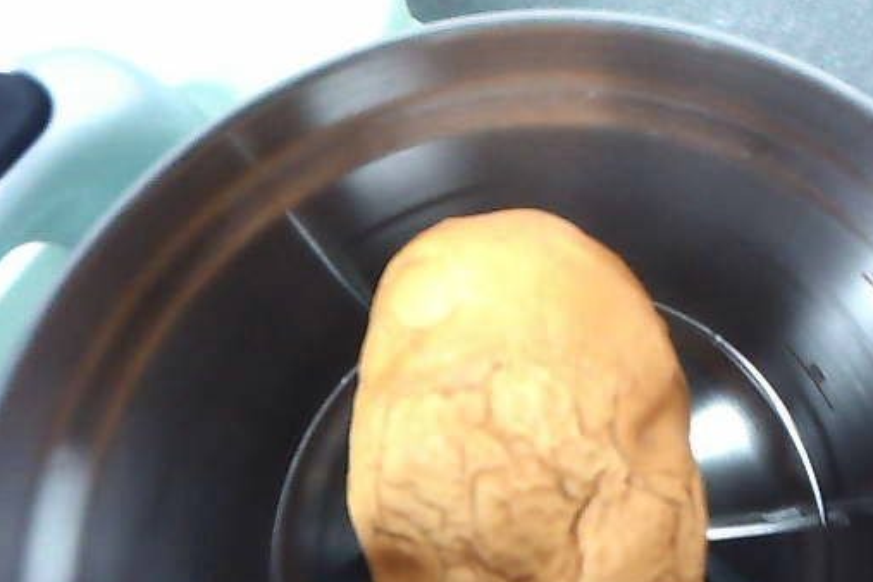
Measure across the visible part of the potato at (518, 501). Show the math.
Real size ≈ 4.6 cm
Edge pixels: (348, 501), (705, 501)
Apparent size = 705 − 348 = 357 px
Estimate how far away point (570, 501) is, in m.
0.090
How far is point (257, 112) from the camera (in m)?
0.112
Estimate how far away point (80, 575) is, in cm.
11.6
